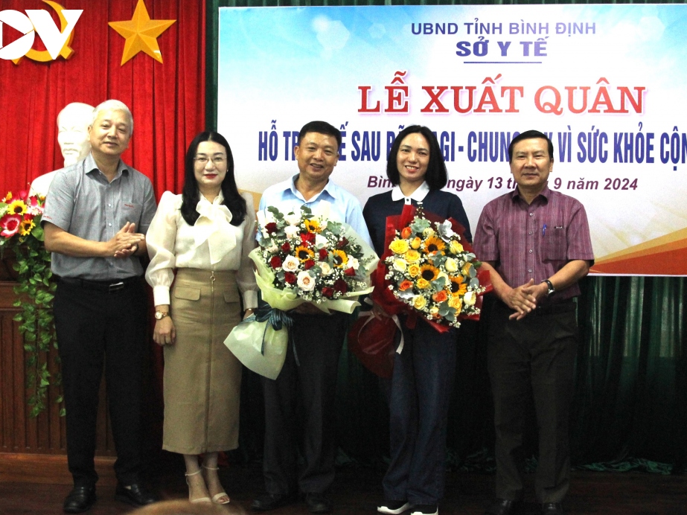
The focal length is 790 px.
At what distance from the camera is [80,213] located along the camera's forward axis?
3112 mm

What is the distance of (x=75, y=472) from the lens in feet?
10.3

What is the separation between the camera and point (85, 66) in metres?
3.91

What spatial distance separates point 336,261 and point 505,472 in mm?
1100

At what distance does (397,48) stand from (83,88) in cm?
157

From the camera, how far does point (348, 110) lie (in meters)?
3.69

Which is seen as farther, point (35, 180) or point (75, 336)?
point (35, 180)

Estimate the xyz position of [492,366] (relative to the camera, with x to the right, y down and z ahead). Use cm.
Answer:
(59, 43, 312)

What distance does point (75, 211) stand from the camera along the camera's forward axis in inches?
123

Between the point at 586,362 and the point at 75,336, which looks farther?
the point at 586,362

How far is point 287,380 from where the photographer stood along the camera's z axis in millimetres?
3116

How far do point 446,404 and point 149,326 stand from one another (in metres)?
1.51

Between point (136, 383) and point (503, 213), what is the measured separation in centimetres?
163

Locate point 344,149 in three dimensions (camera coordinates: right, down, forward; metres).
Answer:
(0.00, -0.51, 3.68)

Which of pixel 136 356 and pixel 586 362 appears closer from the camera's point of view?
pixel 136 356

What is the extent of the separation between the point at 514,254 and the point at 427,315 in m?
0.49

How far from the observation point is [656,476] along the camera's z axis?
145 inches

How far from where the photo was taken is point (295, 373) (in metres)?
3.15

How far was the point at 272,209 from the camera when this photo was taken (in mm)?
2877

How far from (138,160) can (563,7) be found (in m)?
2.16

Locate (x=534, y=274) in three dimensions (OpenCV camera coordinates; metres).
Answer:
(0.74, 0.07, 3.05)
